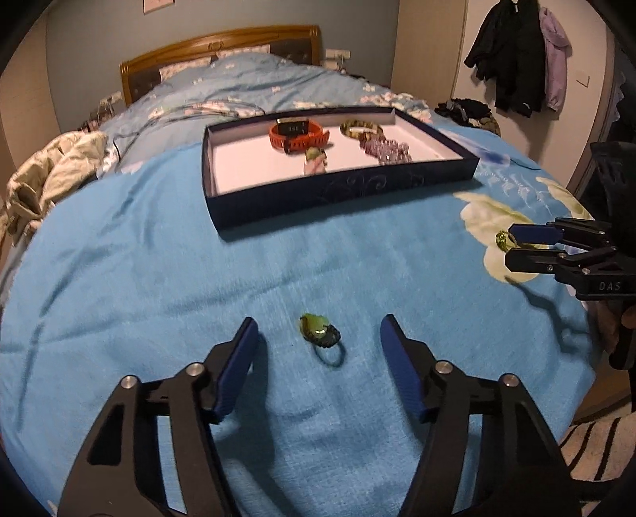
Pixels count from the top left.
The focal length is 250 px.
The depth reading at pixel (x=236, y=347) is 4 in.
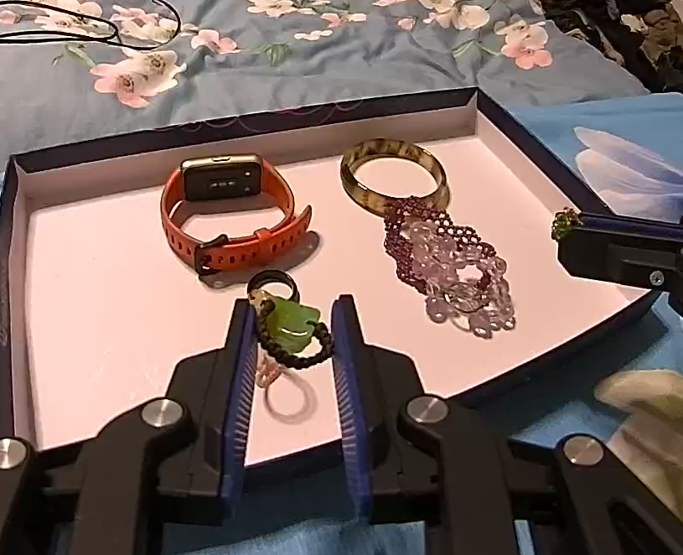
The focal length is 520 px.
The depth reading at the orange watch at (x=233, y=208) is 10 in.
